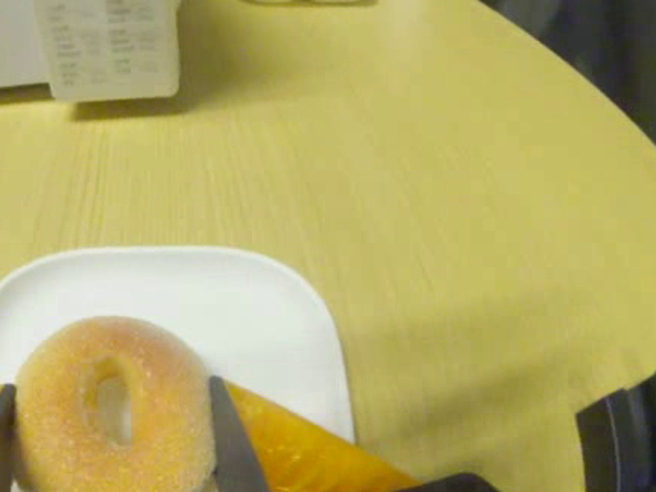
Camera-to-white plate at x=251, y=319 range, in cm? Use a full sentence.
The z-distance from the camera to the white plate at x=251, y=319 is 18.8 centimetres.
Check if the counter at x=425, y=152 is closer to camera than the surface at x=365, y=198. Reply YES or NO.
NO
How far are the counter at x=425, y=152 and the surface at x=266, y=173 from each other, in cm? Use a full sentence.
The 3D distance between the counter at x=425, y=152 and the surface at x=266, y=173 comes to 10.4 centimetres.
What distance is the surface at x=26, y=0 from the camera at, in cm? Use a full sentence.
Relative to the camera, the surface at x=26, y=0 sits at a depth of 21.2 centimetres.
